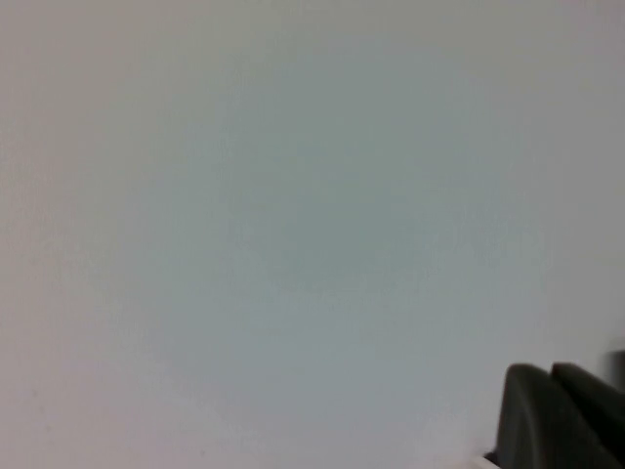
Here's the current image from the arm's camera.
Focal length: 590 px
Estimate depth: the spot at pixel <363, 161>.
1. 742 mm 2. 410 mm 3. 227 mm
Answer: 2
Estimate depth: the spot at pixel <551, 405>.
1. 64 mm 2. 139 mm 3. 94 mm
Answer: 3
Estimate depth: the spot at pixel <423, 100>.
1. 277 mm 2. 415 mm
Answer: 2
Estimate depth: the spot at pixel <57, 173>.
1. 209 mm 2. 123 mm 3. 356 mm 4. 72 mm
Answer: 3
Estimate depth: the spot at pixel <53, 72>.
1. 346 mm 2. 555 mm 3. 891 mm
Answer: 1
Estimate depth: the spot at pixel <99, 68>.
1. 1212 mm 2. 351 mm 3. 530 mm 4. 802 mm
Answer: 2
